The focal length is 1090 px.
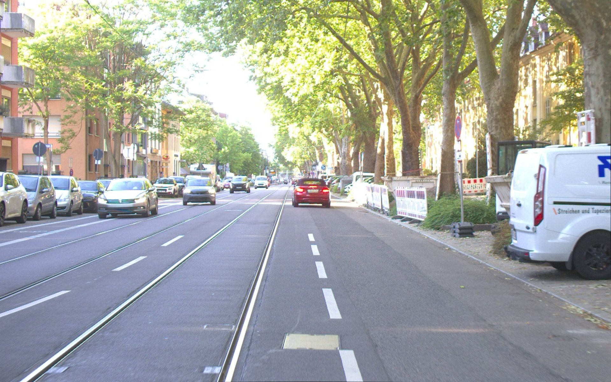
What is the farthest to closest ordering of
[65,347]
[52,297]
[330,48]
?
1. [330,48]
2. [52,297]
3. [65,347]

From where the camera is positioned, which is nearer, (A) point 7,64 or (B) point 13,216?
(B) point 13,216

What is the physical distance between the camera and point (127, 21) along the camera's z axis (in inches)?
2991

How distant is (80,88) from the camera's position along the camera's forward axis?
70.7 m

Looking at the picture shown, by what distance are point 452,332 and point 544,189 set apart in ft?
18.5

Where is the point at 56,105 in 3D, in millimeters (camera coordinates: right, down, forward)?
(-16811, -5480, 74087)

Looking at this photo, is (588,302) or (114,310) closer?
(114,310)

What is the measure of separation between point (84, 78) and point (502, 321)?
64.2 m

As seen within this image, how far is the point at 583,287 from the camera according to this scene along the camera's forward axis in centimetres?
1510

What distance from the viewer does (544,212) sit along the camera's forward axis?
15.9 metres

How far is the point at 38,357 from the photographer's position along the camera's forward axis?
892 cm

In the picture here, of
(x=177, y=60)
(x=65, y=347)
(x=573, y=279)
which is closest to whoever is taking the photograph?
(x=65, y=347)

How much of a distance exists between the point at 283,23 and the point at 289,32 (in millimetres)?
1456

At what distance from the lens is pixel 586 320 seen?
12.0 m

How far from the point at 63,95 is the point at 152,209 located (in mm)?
32638

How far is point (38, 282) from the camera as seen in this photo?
1510cm

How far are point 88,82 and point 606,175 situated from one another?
5910 centimetres

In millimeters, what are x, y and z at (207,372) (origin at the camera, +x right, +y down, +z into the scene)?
(-734, 1397, 8284)

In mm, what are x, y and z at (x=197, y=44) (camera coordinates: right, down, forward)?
(-7621, -10206, 78446)

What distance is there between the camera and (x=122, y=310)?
12.0 meters

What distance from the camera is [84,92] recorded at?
7142 centimetres

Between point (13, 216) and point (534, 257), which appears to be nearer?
point (534, 257)

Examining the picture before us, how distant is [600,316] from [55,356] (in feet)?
20.9
